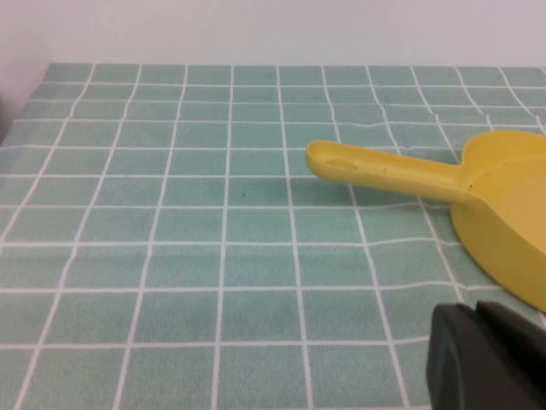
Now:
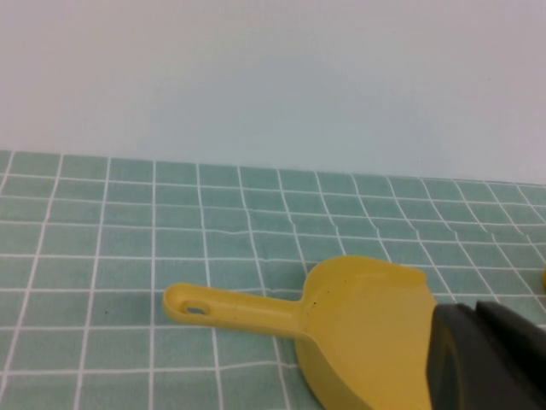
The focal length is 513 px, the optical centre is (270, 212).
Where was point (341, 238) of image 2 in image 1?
[494, 126]
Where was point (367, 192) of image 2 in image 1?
[519, 83]
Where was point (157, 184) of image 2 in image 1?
[282, 87]
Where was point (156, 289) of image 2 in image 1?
[291, 175]
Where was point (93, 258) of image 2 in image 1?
[225, 149]
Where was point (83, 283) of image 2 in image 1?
[217, 170]
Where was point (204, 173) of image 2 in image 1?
[330, 75]
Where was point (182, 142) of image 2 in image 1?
[305, 42]
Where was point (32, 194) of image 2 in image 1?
[162, 98]
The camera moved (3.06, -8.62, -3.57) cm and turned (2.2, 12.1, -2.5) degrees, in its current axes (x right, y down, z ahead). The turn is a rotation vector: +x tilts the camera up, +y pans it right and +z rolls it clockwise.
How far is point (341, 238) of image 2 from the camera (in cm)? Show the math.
In image 1: (494, 126)
Lens distortion: small
Without the rotation = (494, 126) rotated by (-2.2, -12.1, 2.5) degrees = (376, 158)
Shift in y = 158 − 238 = -80 px
Pixels from centre = 158 − 212 = -54 px
Depth = (focal length × move down − pixels from centre × move ahead) ÷ shift = (513 × (-8.62) − (-54) × (-3.57)) ÷ (-80) = (-4422.06 − 192.78) ÷ (-80) = -4614.84 ÷ (-80) = 57.7 cm
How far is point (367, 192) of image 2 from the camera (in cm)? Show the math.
In image 1: (519, 83)
Lens distortion: small
Without the rotation = (519, 83) rotated by (-2.2, -12.1, 2.5) degrees = (399, 120)
Shift in y = 120 − 192 = -72 px
Pixels from centre = 120 − 212 = -92 px
Depth = (focal length × move down − pixels from centre × move ahead) ÷ shift = (513 × (-8.62) − (-92) × (-3.57)) ÷ (-72) = (-4422.06 − 328.44) ÷ (-72) = -4750.5 ÷ (-72) = 66.0 cm
